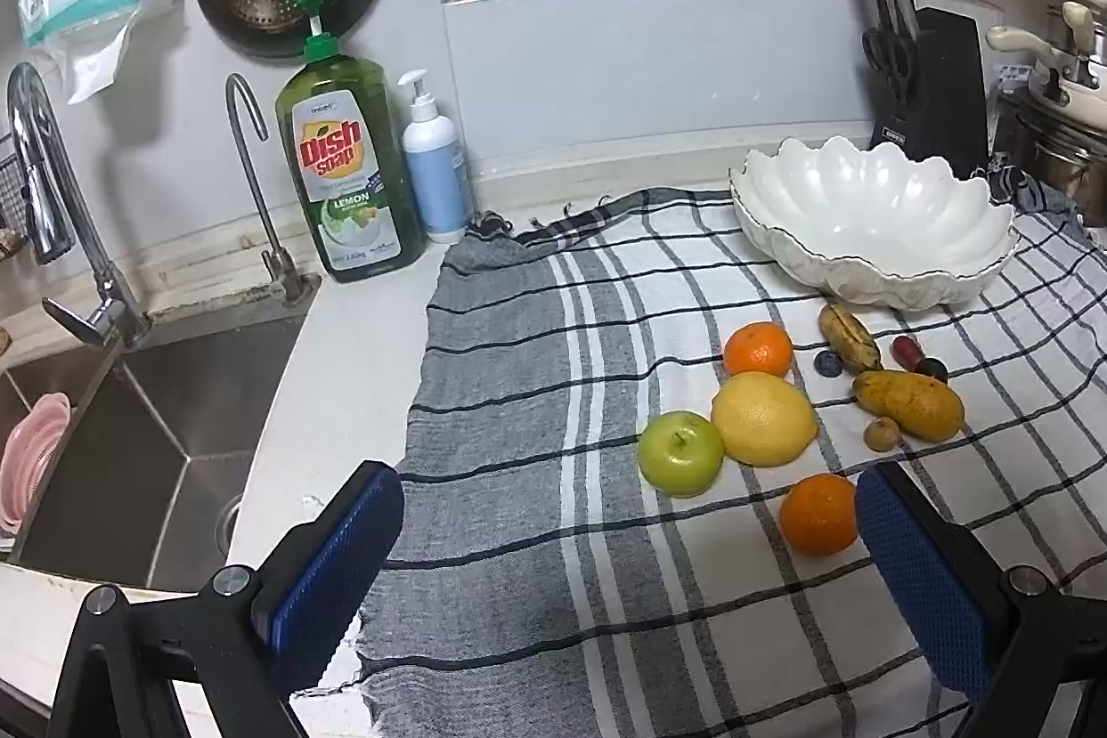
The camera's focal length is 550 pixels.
**Question:** Sweeping your gaze from the left side of the picture, which of the green apple or the dish soap bottle at (335, 128) would you notice earlier?
**Answer:** the dish soap bottle

**Question:** Rotate the picture so its right edge becomes the top. Is the yellow lemon now below or above the dish soap bottle at (335, 128)?
**Answer:** above

**Question:** Could the gripper sweep through the whole left half of the photo and hit the yellow lemon?
**Answer:** no

